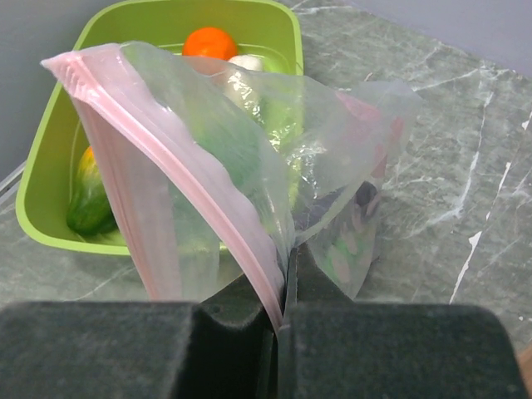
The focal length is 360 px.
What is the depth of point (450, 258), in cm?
40.1
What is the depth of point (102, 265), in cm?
39.7
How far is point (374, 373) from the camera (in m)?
0.030
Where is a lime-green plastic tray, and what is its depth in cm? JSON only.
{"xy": [157, 22], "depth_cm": 49.5}
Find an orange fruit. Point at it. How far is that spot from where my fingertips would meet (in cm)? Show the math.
Where the fingertips would meet: at (290, 243), depth: about 14.9 cm
Orange fruit: at (209, 41), depth: about 47.2 cm
Ahead = object depth - fingertip depth = 47.2 - 14.9 = 32.3 cm
Right of the fingertips: about -12.0 cm
Down from the fingertips: about -22.3 cm
Total distance = sqrt(ahead^2 + right^2 + down^2) = sqrt(32.3^2 + (-12.0)^2 + (-22.3)^2) = 41.0 cm
